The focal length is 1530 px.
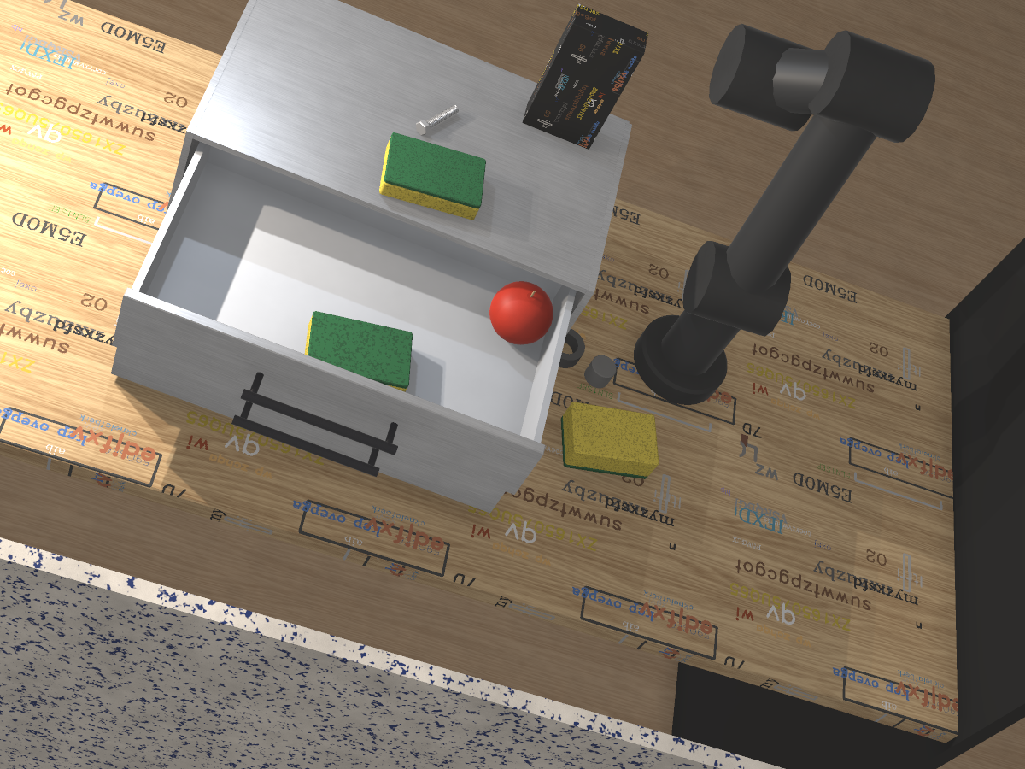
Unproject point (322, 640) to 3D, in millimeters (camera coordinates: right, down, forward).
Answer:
(-183, 247, 1480)

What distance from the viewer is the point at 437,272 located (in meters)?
1.806

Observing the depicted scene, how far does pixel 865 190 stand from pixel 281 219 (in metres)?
2.274

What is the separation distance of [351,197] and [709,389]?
55.0 centimetres

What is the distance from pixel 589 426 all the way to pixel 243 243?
467 millimetres

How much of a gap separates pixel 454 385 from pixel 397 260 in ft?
0.577

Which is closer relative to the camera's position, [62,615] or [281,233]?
[62,615]

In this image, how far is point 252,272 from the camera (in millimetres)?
1717

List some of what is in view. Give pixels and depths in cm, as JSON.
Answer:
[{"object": "bolt", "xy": [435, 120], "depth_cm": 177.4}, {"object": "box", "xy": [585, 76], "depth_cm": 176.0}]

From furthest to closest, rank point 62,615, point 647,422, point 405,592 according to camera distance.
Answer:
point 405,592
point 647,422
point 62,615

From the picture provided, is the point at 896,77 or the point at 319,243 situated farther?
the point at 319,243

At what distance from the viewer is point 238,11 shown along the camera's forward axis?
131.64 inches

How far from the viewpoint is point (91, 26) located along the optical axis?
198.0 cm

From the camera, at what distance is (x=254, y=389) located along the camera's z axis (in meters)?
1.580

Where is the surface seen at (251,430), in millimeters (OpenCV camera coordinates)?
(-286, 50, 1679)

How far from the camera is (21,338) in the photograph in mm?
1709

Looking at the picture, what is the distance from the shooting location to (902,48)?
13.381 feet

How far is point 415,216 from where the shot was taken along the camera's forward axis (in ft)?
5.591
